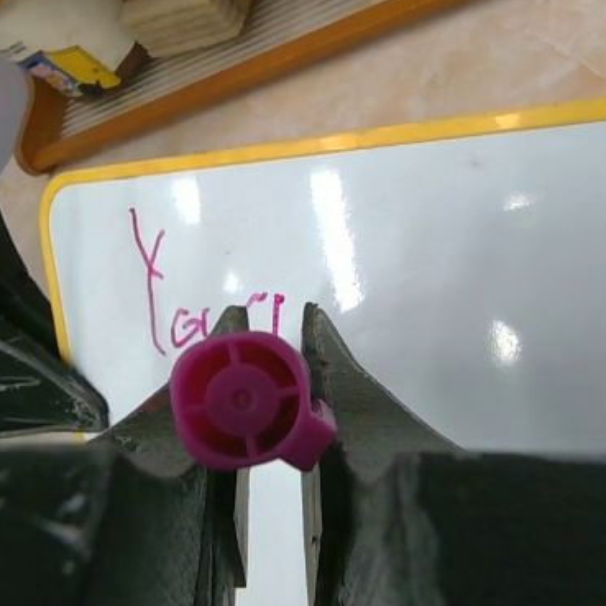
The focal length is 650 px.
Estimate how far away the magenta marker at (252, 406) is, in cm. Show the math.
Physical size ≈ 1.5 cm
Edges: (252, 332), (252, 465)
Size in pixels = 465 − 332 = 133 px
Distance = focal length × physical size ÷ size in pixels = 650 × 1.5 ÷ 133 = 7.3 cm
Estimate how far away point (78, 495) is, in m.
0.036
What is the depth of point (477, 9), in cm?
43.3
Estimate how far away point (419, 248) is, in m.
0.183
